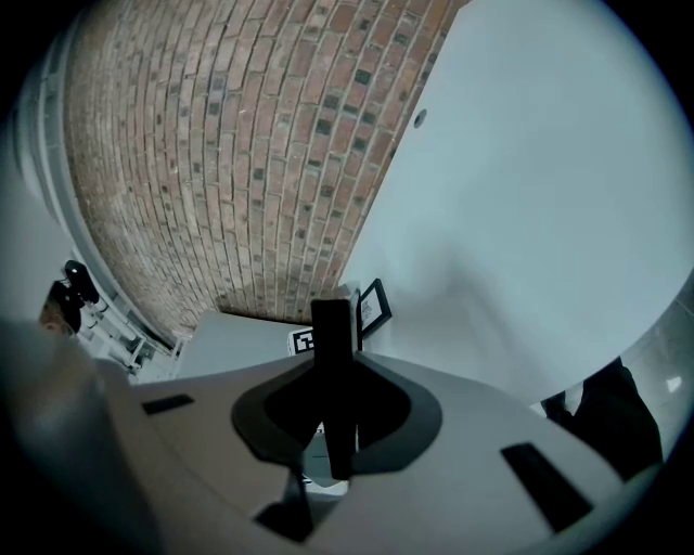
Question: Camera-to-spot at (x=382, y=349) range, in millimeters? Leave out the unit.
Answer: 357

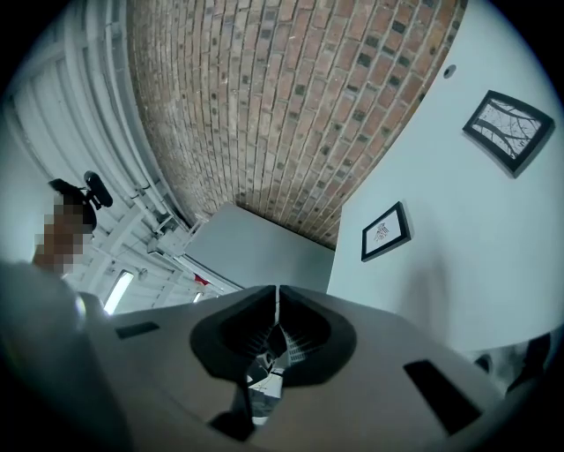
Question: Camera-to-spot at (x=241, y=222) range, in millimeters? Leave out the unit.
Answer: 940

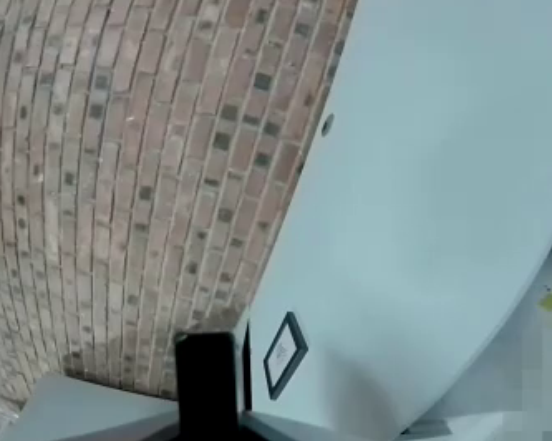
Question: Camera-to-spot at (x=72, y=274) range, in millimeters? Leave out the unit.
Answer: 661

